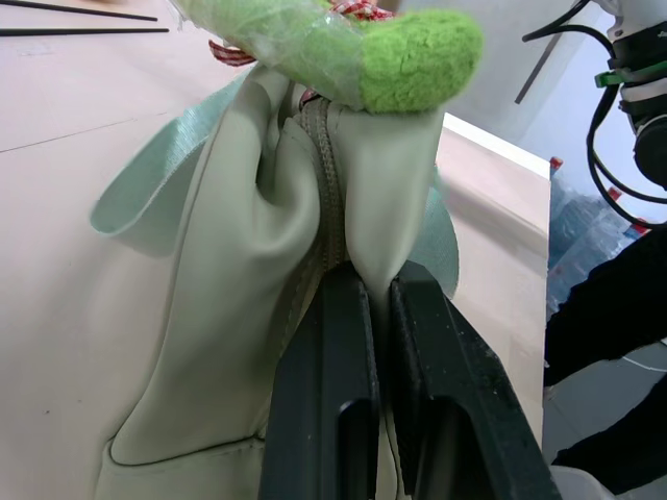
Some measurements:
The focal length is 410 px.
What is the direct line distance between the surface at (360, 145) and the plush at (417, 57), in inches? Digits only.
0.8
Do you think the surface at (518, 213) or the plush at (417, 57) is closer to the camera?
plush at (417, 57)
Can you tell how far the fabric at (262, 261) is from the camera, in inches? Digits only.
3.0
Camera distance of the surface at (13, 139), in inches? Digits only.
10.6
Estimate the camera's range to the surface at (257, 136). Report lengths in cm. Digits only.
9.2
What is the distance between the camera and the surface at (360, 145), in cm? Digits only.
8.3
